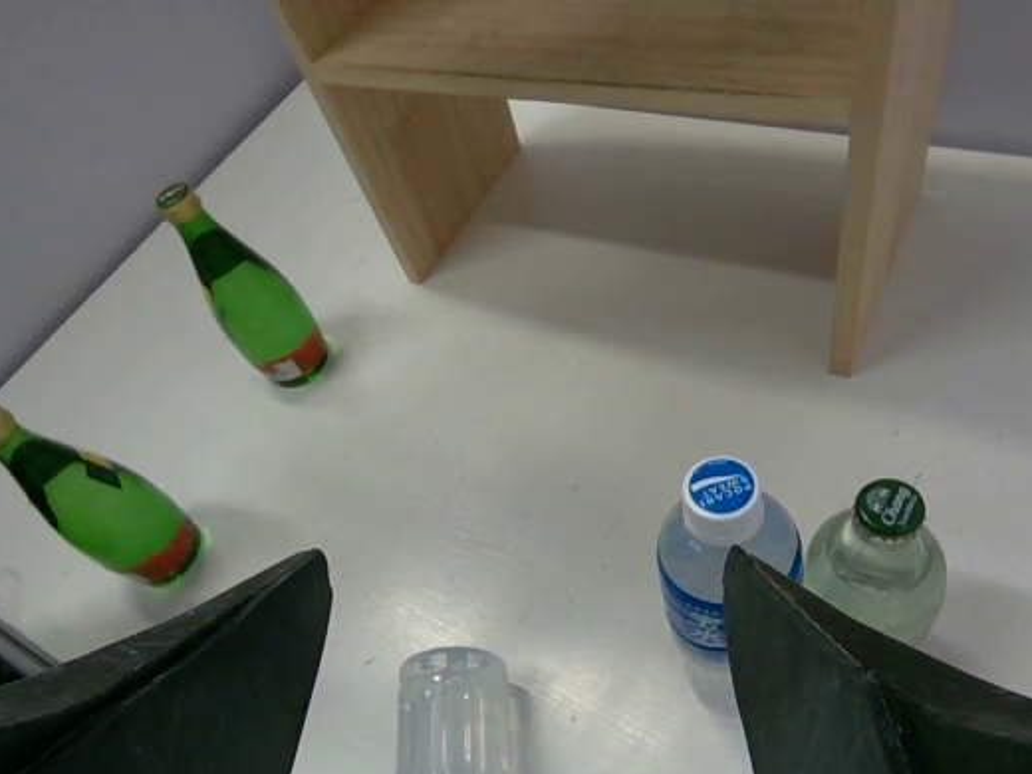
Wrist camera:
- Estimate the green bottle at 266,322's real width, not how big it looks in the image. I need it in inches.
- It measures about 2.2 inches.
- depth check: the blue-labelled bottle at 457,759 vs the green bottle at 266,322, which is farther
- It's the green bottle.
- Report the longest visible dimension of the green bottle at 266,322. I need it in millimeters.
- Probably 186 millimeters.
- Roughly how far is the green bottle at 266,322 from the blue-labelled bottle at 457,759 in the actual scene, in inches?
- ~15.1 inches
